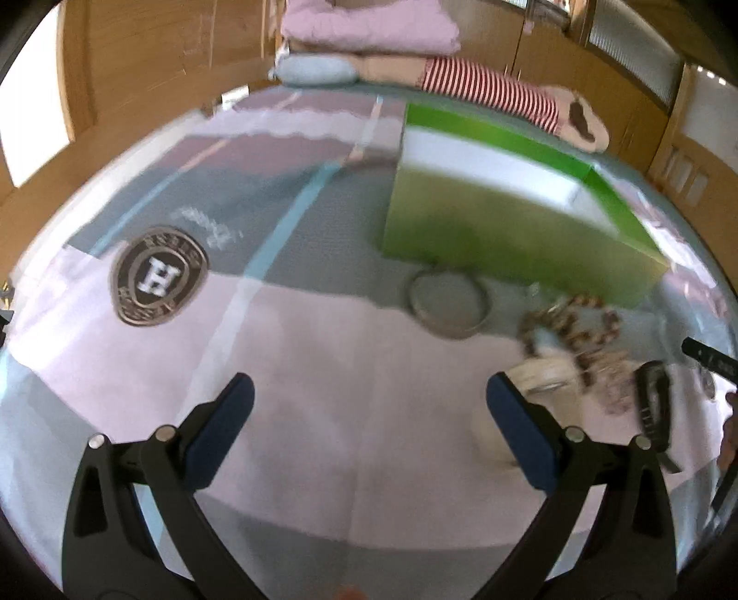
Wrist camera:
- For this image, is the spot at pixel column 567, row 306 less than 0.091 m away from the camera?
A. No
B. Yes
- A
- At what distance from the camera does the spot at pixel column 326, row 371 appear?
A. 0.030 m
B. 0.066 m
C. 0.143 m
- C
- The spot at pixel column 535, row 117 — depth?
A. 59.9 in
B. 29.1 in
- B
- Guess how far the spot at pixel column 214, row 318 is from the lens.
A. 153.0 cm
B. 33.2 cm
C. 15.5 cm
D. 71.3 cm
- C
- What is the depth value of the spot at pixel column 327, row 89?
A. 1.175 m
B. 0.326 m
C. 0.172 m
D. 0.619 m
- D
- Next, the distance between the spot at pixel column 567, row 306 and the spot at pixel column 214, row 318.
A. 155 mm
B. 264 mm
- B
